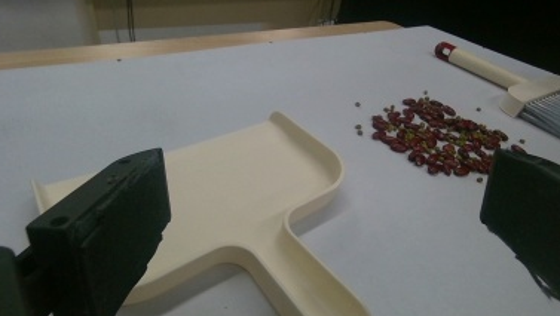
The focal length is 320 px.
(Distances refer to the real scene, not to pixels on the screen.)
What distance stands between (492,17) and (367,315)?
108.1 centimetres

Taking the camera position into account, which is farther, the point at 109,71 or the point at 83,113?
the point at 109,71

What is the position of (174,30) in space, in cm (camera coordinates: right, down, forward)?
(-46.9, -57.0, 144.3)

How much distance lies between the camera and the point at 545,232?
0.235 ft

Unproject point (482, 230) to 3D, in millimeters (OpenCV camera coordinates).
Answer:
(136, 49, 212)

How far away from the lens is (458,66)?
48.0cm

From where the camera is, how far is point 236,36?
518mm

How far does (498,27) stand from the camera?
0.90 metres

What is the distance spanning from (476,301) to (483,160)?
0.492ft

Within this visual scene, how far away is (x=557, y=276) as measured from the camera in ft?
0.23

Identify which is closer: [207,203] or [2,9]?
[207,203]

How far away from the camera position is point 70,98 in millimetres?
279

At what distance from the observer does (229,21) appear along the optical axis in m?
1.53

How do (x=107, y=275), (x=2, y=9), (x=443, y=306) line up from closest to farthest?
(x=107, y=275)
(x=443, y=306)
(x=2, y=9)

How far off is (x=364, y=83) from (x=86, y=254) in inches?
14.44

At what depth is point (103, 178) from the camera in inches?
2.90

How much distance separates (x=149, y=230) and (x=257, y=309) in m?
0.10

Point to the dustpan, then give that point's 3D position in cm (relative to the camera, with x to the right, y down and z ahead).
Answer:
(235, 192), at (-2.9, 2.2, 21.3)
